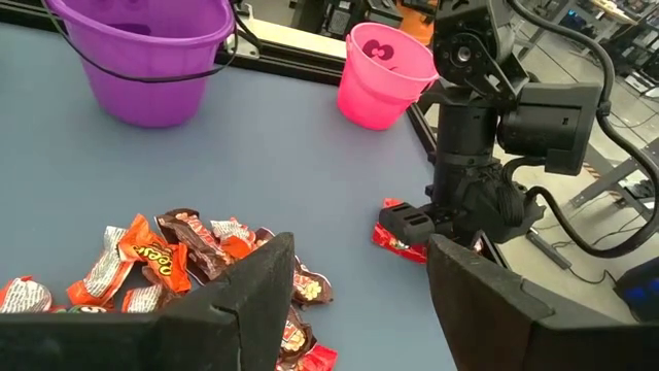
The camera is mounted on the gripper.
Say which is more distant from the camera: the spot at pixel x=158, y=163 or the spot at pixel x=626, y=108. That would be the spot at pixel x=626, y=108.
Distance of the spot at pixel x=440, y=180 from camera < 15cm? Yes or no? no
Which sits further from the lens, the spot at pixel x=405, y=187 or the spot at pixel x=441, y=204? The spot at pixel x=405, y=187 is further.
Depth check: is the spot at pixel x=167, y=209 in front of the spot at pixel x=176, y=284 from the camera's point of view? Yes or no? no
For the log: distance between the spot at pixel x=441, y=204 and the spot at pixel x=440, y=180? ~2.6cm
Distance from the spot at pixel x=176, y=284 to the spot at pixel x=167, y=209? Approximately 9.5cm.
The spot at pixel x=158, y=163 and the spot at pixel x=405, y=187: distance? Just about 32.5cm.
